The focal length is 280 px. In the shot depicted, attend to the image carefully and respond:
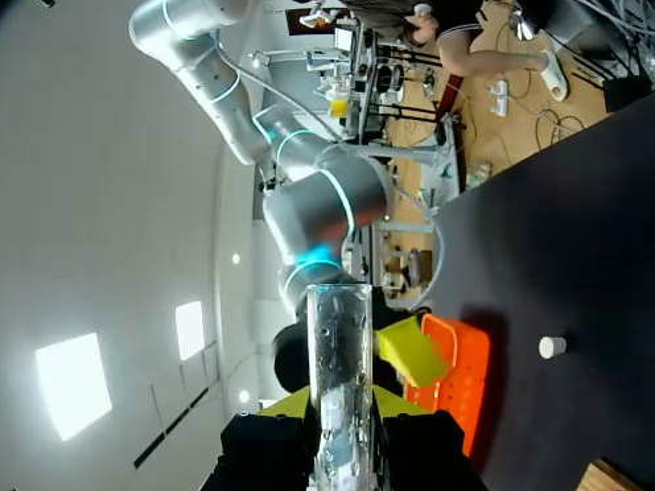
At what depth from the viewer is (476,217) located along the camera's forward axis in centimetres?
42.3

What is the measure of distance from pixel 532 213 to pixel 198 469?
376.9cm

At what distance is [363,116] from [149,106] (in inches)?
78.24

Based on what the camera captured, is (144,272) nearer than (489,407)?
No

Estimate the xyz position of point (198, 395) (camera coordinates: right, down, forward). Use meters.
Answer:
(-1.620, 1.776, 2.826)

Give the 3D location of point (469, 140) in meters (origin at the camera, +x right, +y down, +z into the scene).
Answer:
(1.015, -0.805, 1.773)

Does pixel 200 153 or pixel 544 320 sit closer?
pixel 544 320

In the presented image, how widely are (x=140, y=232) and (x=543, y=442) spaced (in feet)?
8.99

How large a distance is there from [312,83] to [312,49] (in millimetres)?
1615

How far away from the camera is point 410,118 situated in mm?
2211

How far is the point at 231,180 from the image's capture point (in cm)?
423.5

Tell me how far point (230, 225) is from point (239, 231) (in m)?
0.42

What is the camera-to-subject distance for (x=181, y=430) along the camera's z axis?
7.314ft

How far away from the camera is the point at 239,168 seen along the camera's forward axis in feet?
15.08

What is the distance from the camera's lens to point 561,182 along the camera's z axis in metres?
0.21

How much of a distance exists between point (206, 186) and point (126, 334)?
91.08 inches

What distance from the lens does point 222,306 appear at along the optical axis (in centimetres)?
375.9

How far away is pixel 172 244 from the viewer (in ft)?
8.79

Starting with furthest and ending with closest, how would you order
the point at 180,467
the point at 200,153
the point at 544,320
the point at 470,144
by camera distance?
the point at 200,153 > the point at 180,467 > the point at 470,144 > the point at 544,320

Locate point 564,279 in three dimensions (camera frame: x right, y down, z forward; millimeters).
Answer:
(243, 25, 212)

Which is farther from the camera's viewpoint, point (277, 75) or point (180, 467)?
point (277, 75)

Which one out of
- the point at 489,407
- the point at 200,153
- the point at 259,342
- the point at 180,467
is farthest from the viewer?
the point at 259,342

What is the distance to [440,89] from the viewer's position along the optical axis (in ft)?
7.44
